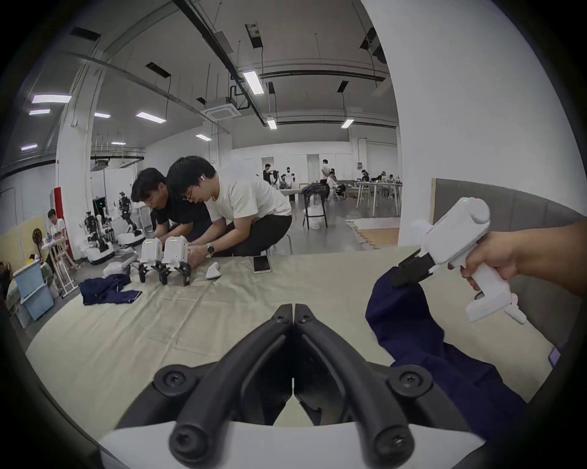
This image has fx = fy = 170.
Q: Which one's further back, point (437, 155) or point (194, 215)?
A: Point (194, 215)
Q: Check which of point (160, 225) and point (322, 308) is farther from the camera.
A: Point (160, 225)
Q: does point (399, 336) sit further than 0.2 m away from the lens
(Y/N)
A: Y
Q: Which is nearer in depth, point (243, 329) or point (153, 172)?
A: Point (243, 329)
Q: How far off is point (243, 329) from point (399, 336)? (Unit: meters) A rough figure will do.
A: Approx. 0.39 m
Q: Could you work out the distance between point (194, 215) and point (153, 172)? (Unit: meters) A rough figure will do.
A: Approx. 0.40 m
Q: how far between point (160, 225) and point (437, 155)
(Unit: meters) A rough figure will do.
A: Approx. 1.91 m
